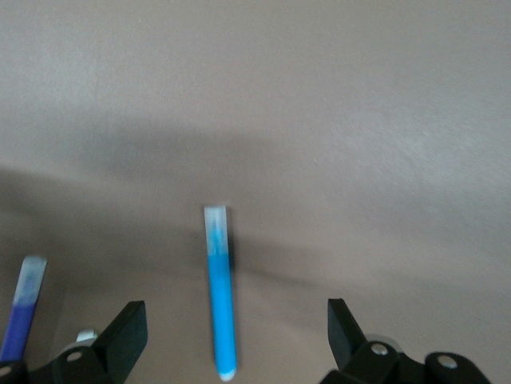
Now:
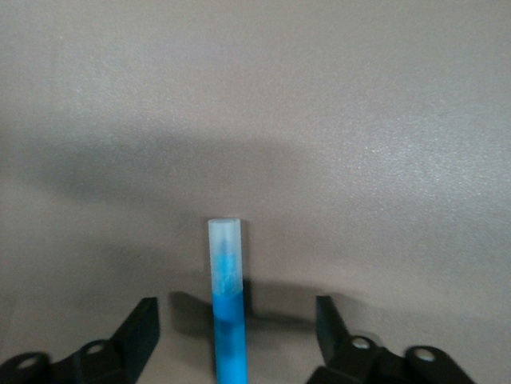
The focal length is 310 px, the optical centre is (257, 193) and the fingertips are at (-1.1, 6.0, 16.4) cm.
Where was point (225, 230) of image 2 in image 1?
[215, 213]
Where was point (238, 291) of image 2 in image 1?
[225, 257]
